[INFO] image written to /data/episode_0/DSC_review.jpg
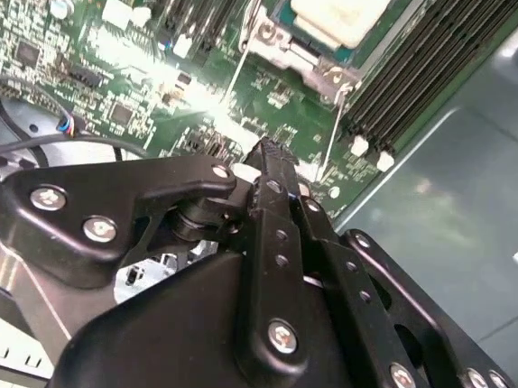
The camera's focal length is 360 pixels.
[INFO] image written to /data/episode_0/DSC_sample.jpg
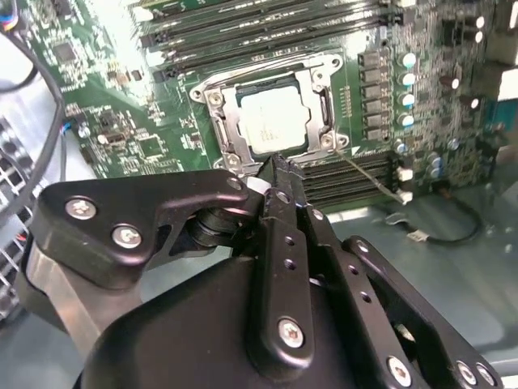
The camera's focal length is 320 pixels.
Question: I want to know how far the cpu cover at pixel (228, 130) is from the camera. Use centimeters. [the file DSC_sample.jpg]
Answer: 22.5cm

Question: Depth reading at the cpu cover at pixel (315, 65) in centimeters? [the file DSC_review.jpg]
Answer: 19.2cm

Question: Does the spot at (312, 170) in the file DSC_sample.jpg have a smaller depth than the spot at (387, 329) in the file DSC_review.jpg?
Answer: No

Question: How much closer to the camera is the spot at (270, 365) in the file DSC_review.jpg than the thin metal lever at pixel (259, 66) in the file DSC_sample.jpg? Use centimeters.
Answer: 14.9cm

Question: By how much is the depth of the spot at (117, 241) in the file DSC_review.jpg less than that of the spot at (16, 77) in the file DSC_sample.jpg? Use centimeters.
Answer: 15.2cm

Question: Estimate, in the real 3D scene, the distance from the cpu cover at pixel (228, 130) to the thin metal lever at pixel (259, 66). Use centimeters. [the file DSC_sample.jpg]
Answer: 4.8cm

